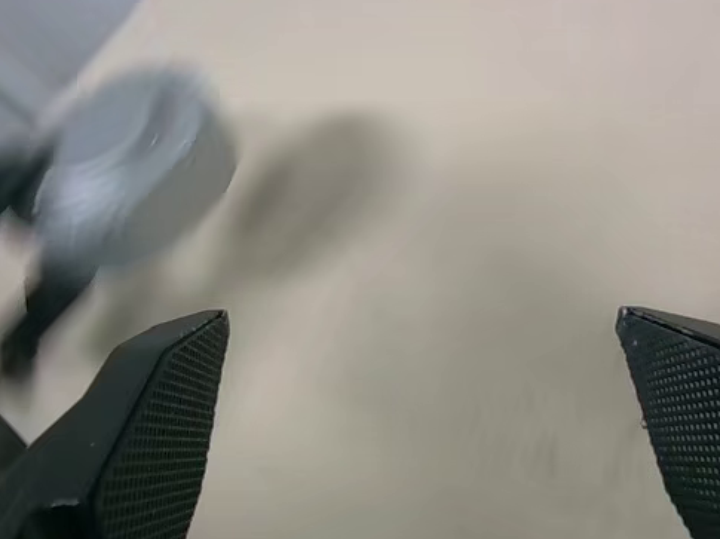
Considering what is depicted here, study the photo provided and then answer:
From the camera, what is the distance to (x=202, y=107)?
22.1 cm

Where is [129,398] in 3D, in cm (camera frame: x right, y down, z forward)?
(-2.6, 1.5, 6.7)

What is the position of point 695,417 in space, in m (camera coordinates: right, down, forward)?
(0.046, 0.020, 0.080)

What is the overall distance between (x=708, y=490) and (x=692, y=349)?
18 millimetres

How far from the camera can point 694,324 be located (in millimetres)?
88

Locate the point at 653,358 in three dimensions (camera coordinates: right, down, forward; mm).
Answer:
(46, 14, 92)

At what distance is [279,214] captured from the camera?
0.978ft

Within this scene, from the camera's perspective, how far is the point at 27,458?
0.061m

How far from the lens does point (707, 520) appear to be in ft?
0.253

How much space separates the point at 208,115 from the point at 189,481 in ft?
0.557

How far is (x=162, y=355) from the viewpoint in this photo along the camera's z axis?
0.076 m

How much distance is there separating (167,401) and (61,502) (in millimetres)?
19

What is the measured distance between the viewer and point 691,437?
81mm

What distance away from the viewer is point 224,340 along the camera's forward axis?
10.4 cm

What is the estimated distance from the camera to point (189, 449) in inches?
3.19
